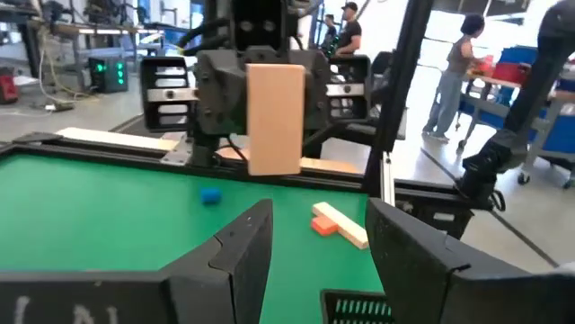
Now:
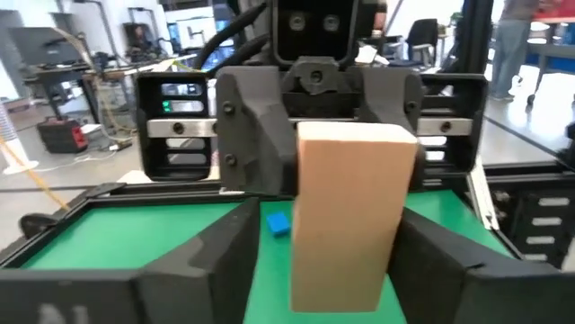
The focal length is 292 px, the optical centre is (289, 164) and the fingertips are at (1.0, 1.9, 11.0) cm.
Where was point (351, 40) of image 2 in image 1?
[283, 37]
